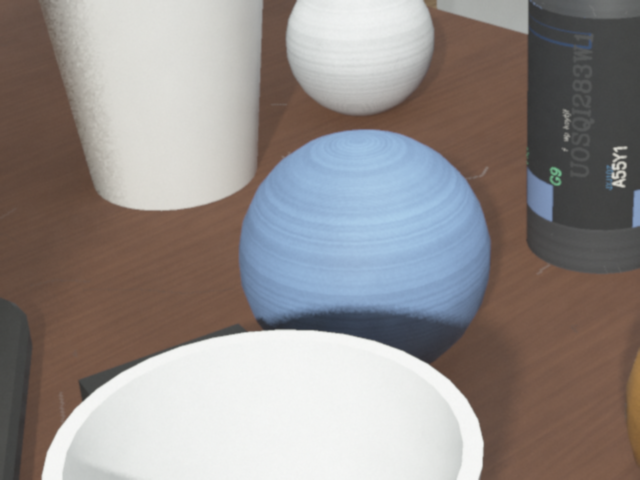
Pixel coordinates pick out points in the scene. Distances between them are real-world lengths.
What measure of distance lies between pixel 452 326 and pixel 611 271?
8.7 cm

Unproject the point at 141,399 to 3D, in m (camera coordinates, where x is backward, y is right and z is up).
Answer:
(-0.235, -0.031, -0.028)

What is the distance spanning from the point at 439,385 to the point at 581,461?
11.9cm

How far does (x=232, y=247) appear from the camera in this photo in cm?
44.0

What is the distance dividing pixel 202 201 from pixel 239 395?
228mm

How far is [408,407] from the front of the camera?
0.233 metres

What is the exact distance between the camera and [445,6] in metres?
2.934

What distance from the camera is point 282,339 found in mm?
241

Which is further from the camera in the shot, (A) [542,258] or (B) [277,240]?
(A) [542,258]

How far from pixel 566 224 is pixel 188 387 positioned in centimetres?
19.4

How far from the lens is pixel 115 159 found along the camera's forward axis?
460 mm

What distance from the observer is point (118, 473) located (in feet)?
0.763

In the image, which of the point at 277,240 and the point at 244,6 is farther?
the point at 244,6

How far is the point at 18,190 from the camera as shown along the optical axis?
0.488m

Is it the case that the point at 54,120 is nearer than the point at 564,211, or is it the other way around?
the point at 564,211

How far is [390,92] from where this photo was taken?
0.504 meters

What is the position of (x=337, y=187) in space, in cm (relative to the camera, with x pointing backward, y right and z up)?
(-33.3, 0.4, 1.3)

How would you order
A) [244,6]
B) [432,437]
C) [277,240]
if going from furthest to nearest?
[244,6] → [277,240] → [432,437]

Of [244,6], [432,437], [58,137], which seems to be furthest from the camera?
[58,137]

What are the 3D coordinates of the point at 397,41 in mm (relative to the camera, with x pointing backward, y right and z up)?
(-494, 28, 72)

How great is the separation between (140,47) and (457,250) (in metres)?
0.146

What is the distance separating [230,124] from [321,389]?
0.747ft

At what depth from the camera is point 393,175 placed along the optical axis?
0.335m
